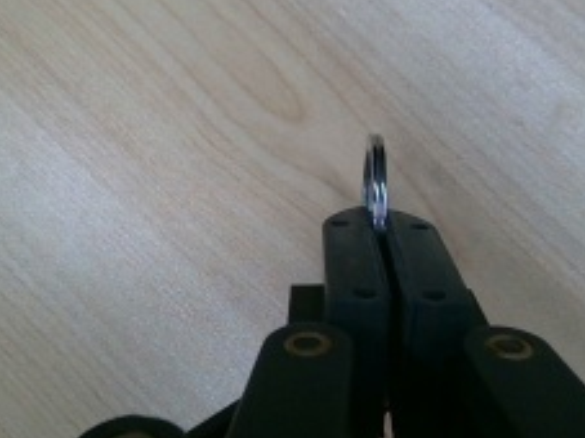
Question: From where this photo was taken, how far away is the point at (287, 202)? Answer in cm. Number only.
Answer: 13.1

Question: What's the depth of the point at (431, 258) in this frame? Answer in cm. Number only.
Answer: 8.8

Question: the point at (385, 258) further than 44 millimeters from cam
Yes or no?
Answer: Yes.

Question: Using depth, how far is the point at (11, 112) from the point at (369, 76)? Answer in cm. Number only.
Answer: 8.7

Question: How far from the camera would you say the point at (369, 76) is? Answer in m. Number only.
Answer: 0.130

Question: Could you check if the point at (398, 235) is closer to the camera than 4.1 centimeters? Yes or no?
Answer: No.

